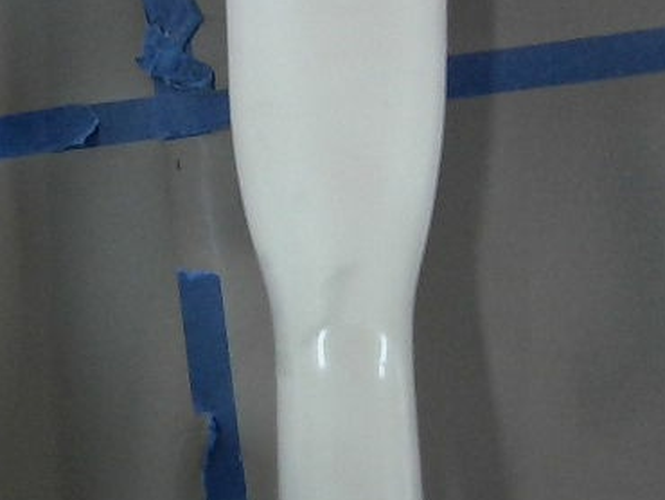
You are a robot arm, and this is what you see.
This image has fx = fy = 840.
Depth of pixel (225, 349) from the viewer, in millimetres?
192
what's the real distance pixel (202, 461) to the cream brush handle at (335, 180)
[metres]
0.082
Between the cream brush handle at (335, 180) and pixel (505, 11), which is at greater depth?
pixel (505, 11)
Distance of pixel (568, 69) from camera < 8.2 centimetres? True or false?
False.
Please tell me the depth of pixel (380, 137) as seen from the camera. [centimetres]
14.8
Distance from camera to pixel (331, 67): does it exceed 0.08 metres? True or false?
True.
